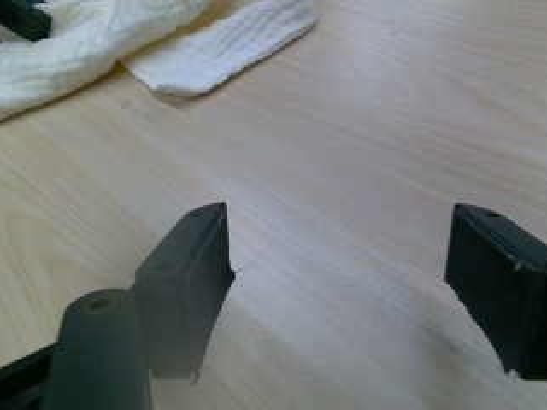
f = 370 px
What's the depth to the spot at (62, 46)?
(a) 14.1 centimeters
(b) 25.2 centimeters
(b) 25.2 centimeters

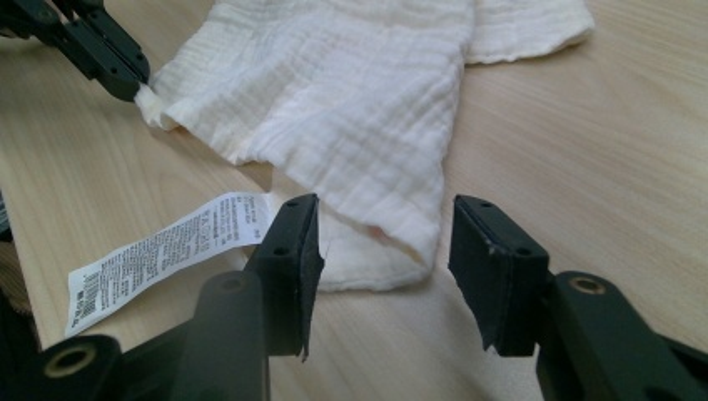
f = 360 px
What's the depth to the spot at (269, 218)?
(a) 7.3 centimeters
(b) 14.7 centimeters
(b) 14.7 centimeters

